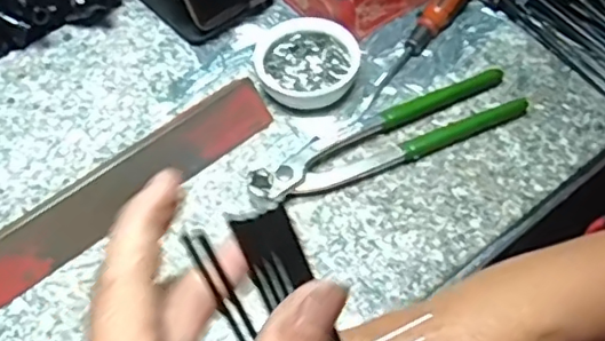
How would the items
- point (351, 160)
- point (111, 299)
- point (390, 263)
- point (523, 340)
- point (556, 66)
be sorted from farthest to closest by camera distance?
1. point (556, 66)
2. point (351, 160)
3. point (390, 263)
4. point (523, 340)
5. point (111, 299)

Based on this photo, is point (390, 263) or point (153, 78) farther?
point (153, 78)

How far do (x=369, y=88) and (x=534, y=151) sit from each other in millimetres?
122

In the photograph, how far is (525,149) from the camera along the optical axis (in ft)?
1.50

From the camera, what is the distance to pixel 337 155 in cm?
45.7

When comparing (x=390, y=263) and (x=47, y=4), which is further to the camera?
(x=47, y=4)

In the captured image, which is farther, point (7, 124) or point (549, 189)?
point (7, 124)

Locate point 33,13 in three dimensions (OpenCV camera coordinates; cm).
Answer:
(-20.2, -11.8, 50.0)

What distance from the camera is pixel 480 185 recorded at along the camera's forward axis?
0.44 metres

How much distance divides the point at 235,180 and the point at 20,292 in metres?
0.15

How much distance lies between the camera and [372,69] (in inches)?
19.85

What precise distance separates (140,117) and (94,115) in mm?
35

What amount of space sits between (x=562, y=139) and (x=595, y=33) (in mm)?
97

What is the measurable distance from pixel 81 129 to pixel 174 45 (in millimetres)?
101

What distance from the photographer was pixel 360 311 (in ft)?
1.29

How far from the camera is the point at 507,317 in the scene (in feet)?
0.92

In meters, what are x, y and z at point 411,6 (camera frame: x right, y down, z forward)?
(0.087, -0.131, 0.541)

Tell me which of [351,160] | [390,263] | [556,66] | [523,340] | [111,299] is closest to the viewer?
[111,299]

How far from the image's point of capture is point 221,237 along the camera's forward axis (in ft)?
1.39

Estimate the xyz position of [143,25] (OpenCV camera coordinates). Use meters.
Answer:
(-0.128, -0.117, 0.541)

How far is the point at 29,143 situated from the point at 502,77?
343mm

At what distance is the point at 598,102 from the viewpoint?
479 millimetres

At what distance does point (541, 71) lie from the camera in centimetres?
49.9
